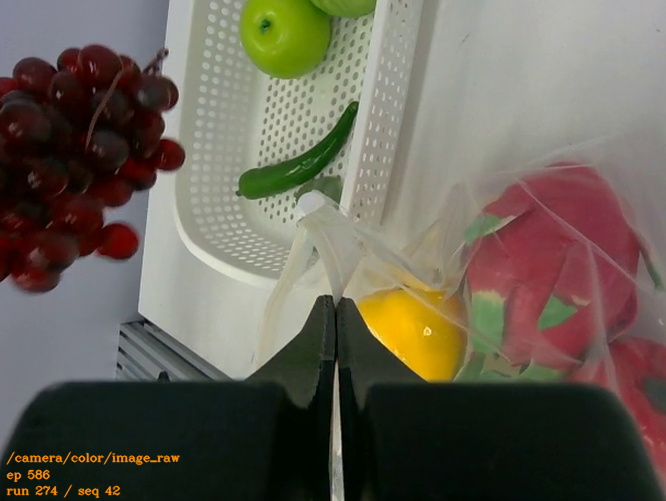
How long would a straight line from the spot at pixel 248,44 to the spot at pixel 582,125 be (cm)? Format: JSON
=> {"answer_cm": 28.1}
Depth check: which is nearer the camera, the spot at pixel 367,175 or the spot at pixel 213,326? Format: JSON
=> {"answer": "spot at pixel 367,175"}
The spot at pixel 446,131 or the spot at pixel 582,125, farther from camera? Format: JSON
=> {"answer": "spot at pixel 446,131"}
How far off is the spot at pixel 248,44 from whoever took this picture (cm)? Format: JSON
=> {"answer_cm": 38.3}
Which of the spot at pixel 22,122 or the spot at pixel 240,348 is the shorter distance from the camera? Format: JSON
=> {"answer": "spot at pixel 22,122"}
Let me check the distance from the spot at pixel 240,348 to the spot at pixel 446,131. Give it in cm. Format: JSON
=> {"answer_cm": 34.7}
